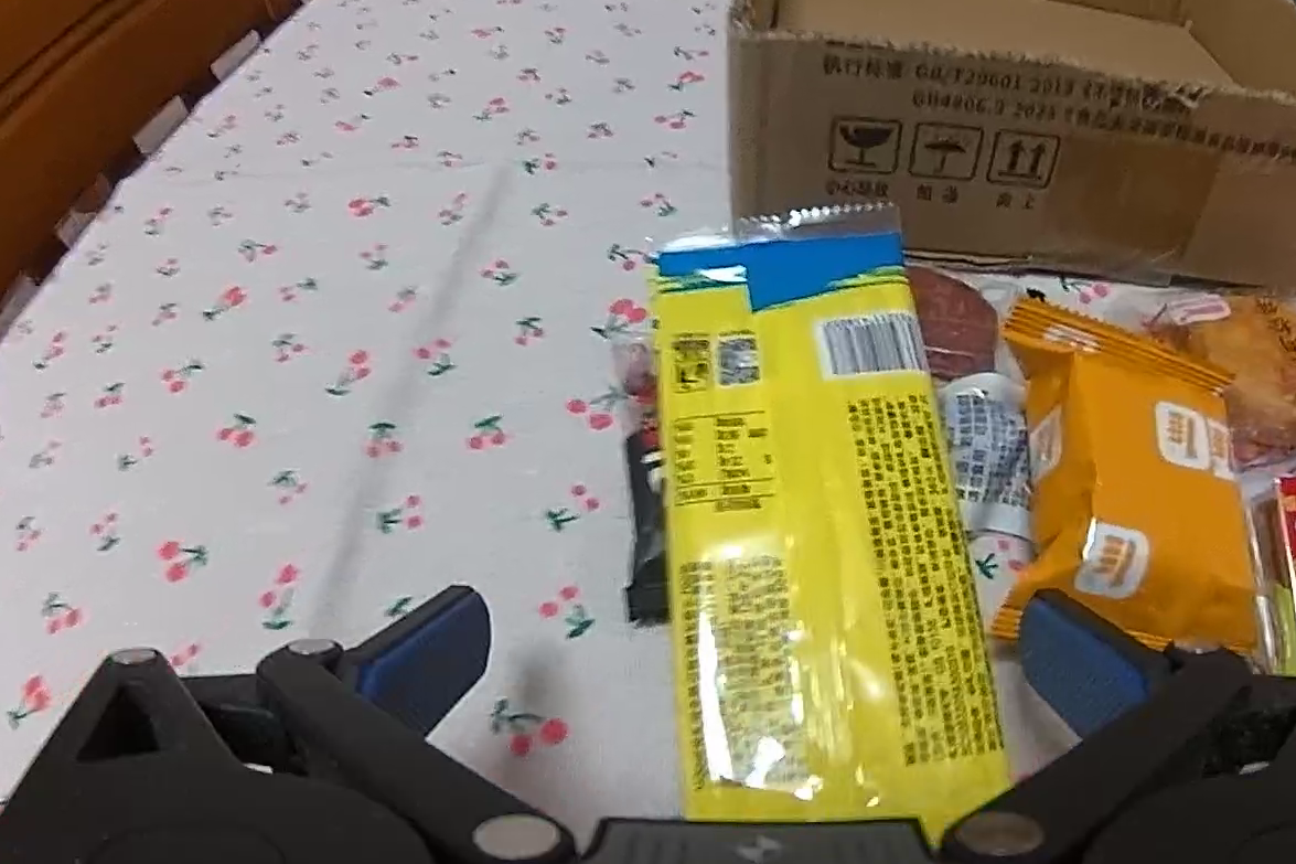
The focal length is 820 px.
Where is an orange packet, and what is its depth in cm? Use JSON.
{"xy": [1133, 499], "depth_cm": 15.9}
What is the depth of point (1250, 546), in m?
0.176
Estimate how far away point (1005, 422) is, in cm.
19.5
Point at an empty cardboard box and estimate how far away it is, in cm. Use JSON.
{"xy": [1078, 146], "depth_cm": 22.1}
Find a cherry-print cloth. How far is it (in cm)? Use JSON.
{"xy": [272, 322], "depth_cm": 23.9}
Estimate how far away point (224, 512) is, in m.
0.191
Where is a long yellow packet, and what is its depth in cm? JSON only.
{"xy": [824, 521], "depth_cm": 16.9}
